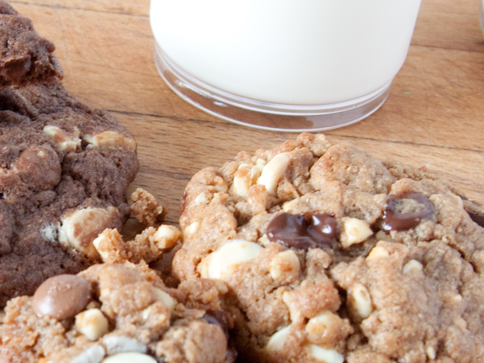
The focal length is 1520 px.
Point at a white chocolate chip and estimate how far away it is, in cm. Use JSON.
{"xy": [82, 228], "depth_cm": 34.4}
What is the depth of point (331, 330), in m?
0.314
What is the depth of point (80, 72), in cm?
41.5
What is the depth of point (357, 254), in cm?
32.6
